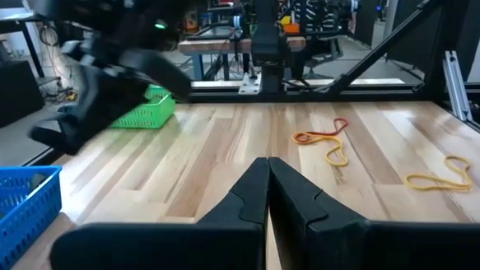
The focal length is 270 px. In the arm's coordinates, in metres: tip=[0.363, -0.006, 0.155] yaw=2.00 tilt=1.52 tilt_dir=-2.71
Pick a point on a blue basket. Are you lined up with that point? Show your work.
Blue basket: at (30, 209)
Where the gripper would land if lowered straight down: below the picture
Offset right in the picture ≈ -0.246 m
Offset up in the picture ≈ 0.128 m
Picture right, in the arm's axes = (cos(yaw), sin(yaw)) = (cos(2.00), sin(2.00)) = (-0.416, 0.909)
Picture up, in the arm's axes = (-sin(yaw), cos(yaw)) = (-0.909, -0.416)
Move = offset right × picture right + offset up × picture up = -0.246 × (-0.416, 0.909) + 0.128 × (-0.909, -0.416) = (-0.014, -0.277) m
Target = tip + move = (0.363, -0.006) + (-0.014, -0.277) = (0.349, -0.283) m
Distance to move = √((-0.014)² + (-0.277)²) = 0.277 m
Lined up (within 0.02 m)? 0.277 ≥ 0.02, so no
